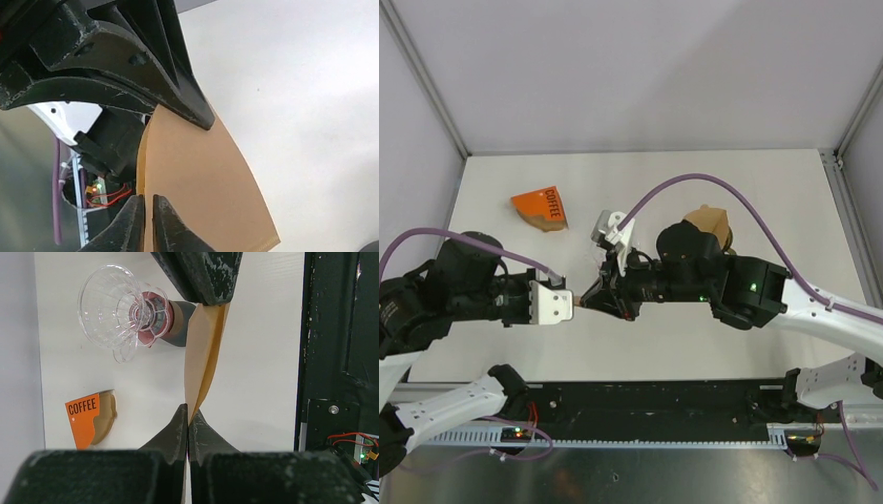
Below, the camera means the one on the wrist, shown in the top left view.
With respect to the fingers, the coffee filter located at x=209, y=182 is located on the right.
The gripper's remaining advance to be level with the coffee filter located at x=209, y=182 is 4 cm.
